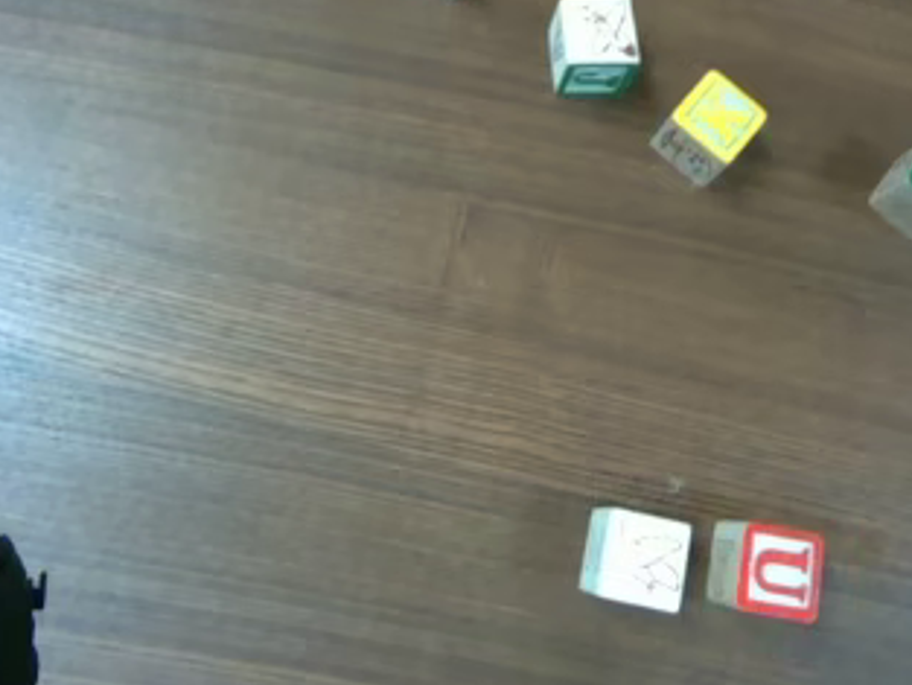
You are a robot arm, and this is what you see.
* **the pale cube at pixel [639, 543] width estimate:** 3.5cm
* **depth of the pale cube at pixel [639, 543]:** 32.8cm
